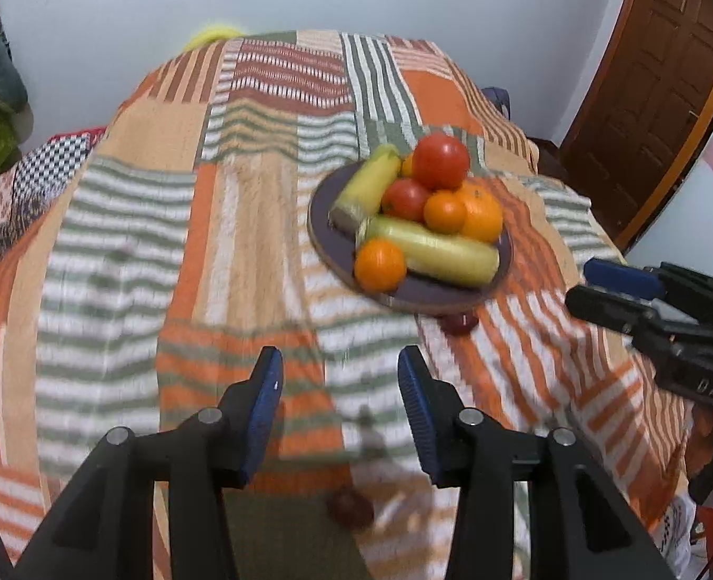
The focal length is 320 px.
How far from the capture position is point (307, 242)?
26.5 centimetres

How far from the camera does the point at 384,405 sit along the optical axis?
0.20 m

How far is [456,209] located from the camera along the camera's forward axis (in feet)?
0.77

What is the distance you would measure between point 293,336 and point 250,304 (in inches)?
1.63

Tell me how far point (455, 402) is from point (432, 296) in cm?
16.4

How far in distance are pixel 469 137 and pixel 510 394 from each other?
389mm

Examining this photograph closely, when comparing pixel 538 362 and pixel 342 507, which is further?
pixel 538 362

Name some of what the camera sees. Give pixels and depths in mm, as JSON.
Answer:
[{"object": "plate", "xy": [323, 228], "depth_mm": 265}, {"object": "small orange", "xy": [380, 266], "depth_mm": 219}, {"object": "striped cloth", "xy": [131, 259], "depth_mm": 217}]

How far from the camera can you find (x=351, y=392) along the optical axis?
20.1 centimetres

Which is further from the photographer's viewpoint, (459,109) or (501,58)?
(501,58)

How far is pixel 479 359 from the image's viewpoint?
0.735 ft

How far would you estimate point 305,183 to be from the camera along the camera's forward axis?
0.31 m

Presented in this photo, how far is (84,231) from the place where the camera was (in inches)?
7.68

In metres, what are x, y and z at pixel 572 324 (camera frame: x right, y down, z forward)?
(0.199, 0.034, 0.248)

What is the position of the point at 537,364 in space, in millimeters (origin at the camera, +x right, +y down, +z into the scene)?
(142, 60, 221)

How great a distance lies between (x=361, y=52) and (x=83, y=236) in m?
0.54

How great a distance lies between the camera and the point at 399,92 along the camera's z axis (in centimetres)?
44.3

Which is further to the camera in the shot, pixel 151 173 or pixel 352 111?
pixel 352 111
